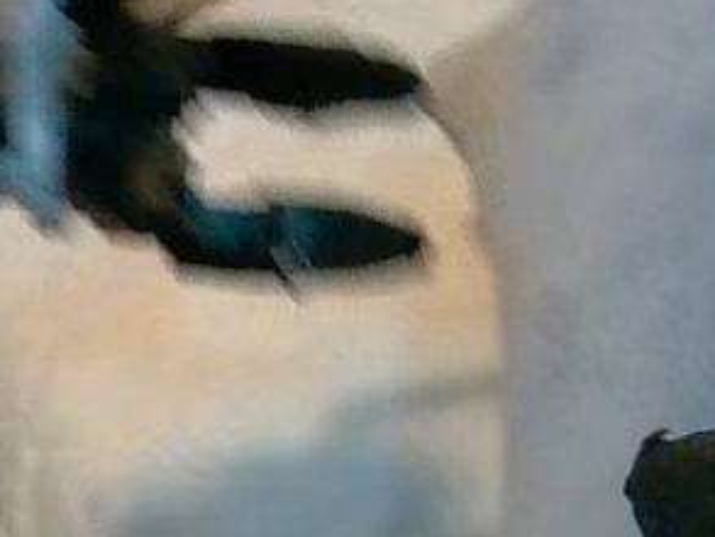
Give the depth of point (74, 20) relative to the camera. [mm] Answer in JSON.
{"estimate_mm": 255}
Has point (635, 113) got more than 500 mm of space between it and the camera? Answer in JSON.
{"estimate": false}
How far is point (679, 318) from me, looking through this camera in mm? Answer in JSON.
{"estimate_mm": 227}
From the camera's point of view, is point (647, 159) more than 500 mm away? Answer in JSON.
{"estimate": false}
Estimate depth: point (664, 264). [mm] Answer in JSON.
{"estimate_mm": 237}
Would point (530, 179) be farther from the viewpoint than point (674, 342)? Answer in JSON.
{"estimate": true}
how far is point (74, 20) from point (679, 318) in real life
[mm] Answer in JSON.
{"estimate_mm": 164}
